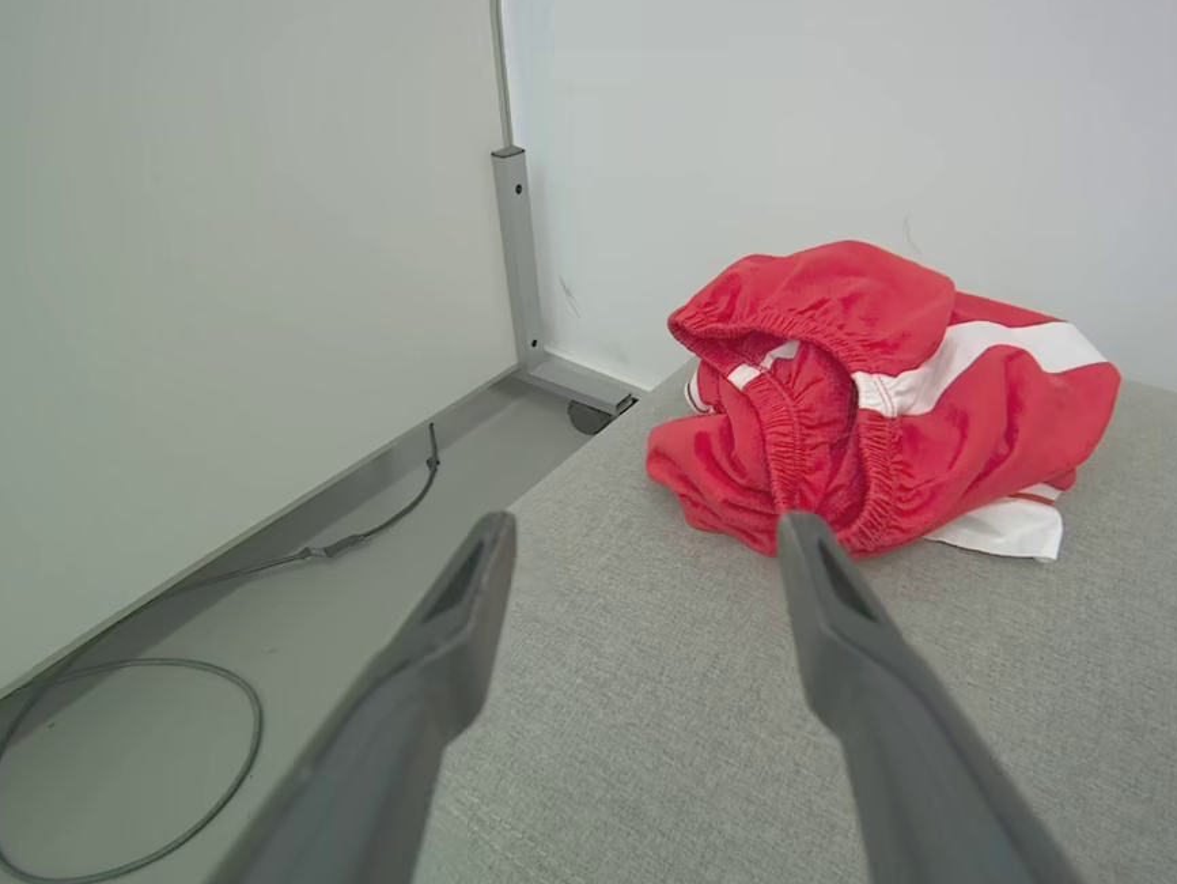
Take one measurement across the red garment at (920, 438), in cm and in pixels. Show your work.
Actual span ≈ 19.2 cm
Opposite edges: (694, 353), (1060, 491)
Apparent span = √((1060 − 694)² + (491 − 353)²) = 391 px
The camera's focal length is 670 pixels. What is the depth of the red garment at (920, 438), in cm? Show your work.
Distance = focal length × actual span / apparent span = 670 × 19.2 / 391 = 32.9 cm
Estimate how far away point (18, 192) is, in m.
0.459
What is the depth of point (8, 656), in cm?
54.9
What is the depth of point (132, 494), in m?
0.599
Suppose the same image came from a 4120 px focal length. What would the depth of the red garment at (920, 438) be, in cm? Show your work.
Distance = focal length × actual span / apparent span = 4120 × 19.2 / 391 = 202.3 cm
